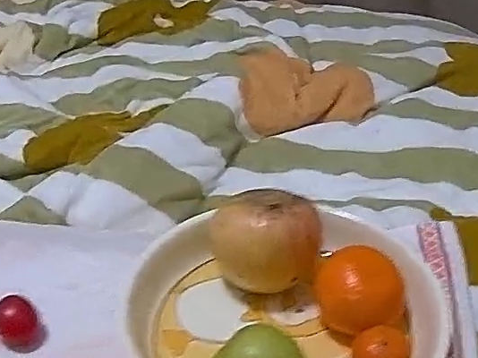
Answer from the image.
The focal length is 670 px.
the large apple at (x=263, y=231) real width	0.069 m
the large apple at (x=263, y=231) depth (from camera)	0.410 m
